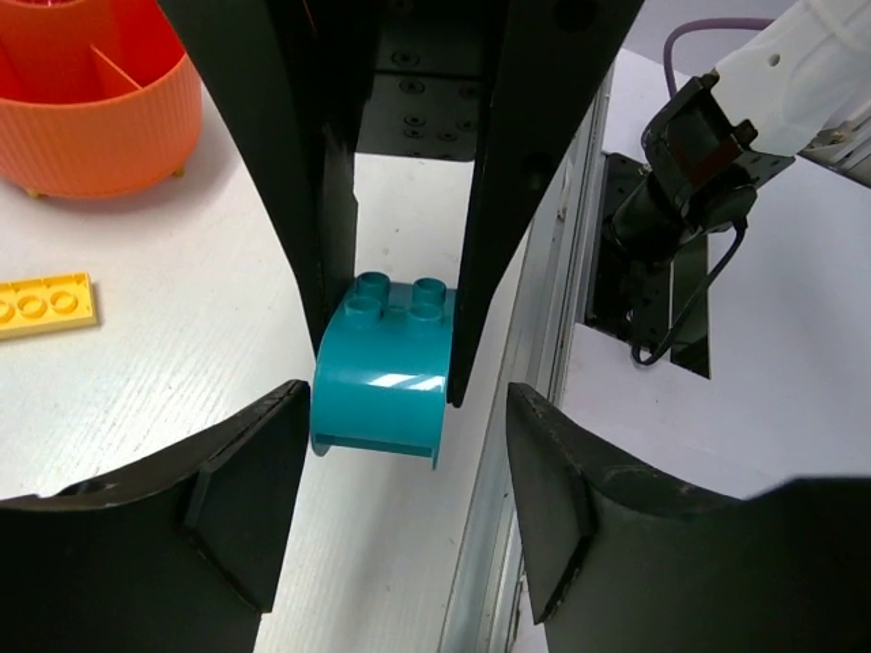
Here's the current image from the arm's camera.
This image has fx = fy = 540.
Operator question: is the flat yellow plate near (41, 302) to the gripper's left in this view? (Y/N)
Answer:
Y
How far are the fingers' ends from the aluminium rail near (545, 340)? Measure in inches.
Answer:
about 10.9 inches
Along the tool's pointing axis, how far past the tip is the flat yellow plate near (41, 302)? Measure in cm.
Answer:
about 12.5 centimetres
